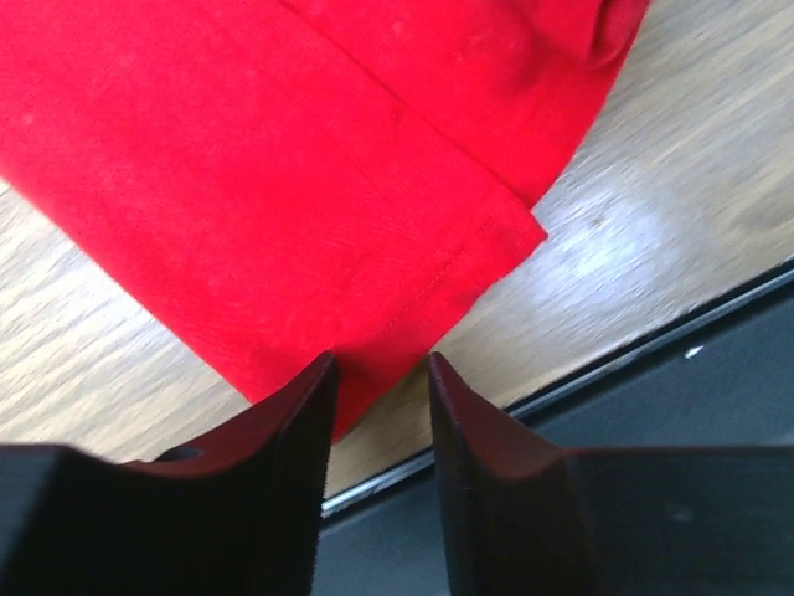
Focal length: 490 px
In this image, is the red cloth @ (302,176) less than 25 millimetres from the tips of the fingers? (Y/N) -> N.
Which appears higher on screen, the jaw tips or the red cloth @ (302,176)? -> The red cloth @ (302,176).
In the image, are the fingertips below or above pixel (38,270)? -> Below.
